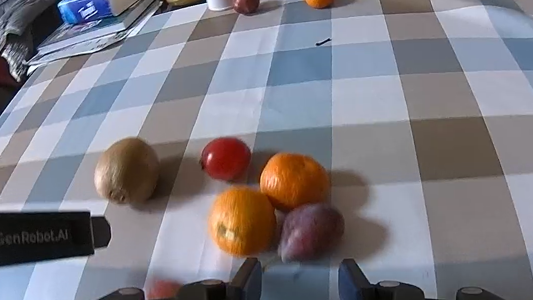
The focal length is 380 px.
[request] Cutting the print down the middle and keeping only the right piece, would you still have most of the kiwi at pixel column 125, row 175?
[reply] no
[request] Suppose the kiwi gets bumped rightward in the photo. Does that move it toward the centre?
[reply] yes
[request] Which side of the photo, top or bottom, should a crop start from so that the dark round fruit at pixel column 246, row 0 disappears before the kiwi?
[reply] top
